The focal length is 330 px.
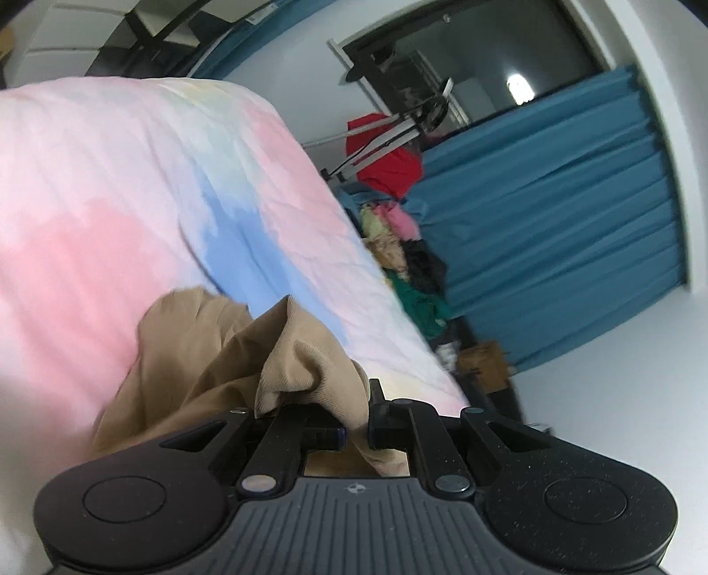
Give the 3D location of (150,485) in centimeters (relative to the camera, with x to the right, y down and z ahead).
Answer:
(-4.4, 3.9, 5.2)

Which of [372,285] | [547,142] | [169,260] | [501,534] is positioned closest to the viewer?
[501,534]

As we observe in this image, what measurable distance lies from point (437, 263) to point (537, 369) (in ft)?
3.42

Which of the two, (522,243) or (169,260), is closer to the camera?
(169,260)

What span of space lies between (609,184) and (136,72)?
2726 millimetres

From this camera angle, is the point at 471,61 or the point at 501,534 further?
the point at 471,61

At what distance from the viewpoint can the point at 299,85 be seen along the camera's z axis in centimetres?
145.8

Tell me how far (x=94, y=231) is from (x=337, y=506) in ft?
0.89

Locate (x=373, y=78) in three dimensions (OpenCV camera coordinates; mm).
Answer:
(96, -1210, 1438)

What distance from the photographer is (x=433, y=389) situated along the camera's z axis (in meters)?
0.80

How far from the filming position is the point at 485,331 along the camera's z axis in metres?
2.06

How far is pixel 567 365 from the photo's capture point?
5.830ft

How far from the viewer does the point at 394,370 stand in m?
0.66

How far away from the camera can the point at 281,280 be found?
43.6 cm

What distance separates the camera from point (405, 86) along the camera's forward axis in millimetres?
1496

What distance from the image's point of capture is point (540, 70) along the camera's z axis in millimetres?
1298

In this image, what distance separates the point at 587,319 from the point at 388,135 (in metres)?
1.78

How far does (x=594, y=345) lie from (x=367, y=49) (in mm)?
2279

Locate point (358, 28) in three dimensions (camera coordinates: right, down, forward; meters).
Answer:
(0.016, -1.475, 1.272)

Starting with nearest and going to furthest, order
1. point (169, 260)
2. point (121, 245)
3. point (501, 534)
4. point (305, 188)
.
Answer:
point (501, 534)
point (121, 245)
point (169, 260)
point (305, 188)

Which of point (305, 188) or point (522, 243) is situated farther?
point (522, 243)

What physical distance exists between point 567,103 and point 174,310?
196.7 centimetres

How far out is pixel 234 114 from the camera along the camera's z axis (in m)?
0.46
